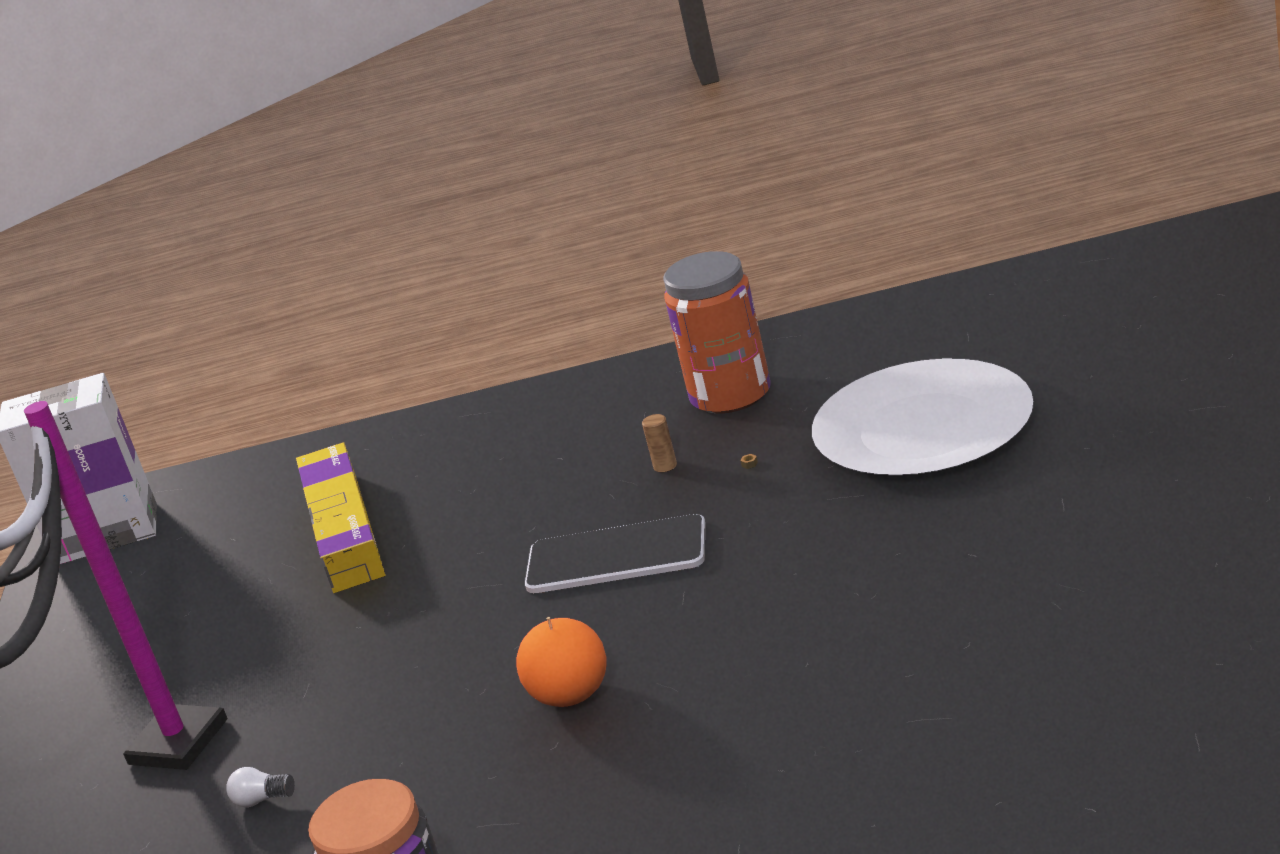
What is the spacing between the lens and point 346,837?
128.4cm

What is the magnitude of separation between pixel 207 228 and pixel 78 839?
10.244ft

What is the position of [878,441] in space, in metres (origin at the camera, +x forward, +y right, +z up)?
(1.743, 0.208, -0.013)

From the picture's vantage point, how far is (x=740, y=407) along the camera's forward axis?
1.846m

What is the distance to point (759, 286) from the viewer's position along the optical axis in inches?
141.78

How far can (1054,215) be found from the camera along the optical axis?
3.582 meters

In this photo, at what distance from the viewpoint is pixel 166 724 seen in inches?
61.83

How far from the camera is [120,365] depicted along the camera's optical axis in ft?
12.914

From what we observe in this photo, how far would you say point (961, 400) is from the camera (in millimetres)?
1772

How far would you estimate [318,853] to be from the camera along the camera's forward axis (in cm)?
129.2

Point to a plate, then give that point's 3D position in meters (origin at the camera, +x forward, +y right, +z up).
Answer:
[922, 416], at (1.763, 0.249, 0.009)

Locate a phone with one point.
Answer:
(616, 553)

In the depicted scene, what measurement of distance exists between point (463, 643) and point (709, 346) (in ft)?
1.234

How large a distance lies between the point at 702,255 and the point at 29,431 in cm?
63.7

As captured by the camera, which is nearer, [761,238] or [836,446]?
[836,446]

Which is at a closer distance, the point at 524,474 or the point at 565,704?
the point at 565,704

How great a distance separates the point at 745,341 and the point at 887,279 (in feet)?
5.680

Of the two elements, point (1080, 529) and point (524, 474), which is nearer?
point (1080, 529)

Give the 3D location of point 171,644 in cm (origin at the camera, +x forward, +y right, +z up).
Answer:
(172.2, -40.4, -18.8)
